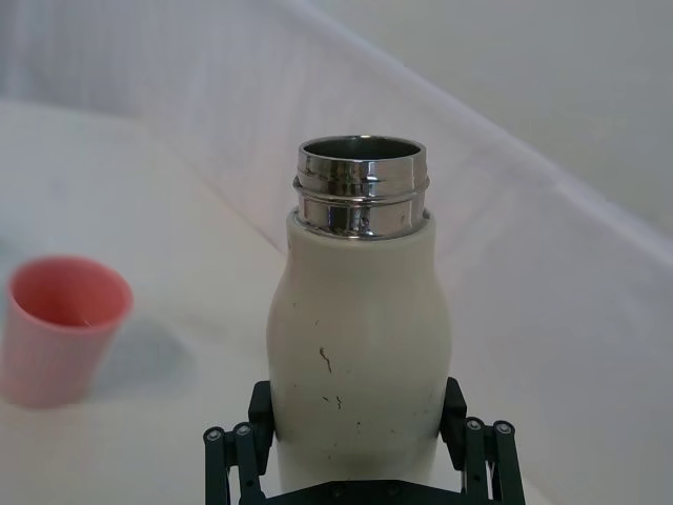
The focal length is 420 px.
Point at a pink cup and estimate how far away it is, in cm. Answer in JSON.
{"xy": [62, 329], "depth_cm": 22.8}
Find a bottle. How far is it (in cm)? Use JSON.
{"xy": [358, 348], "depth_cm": 12.1}
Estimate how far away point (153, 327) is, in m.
0.375
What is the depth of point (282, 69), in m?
0.557
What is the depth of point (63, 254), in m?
0.387
